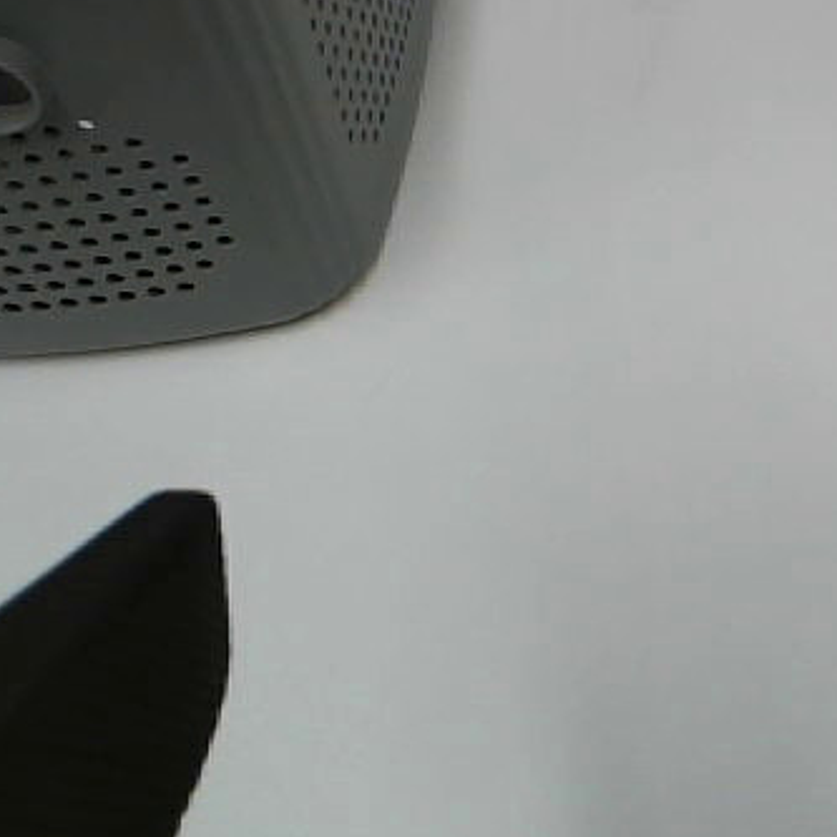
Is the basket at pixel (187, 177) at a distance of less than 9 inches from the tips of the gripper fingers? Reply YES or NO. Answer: NO
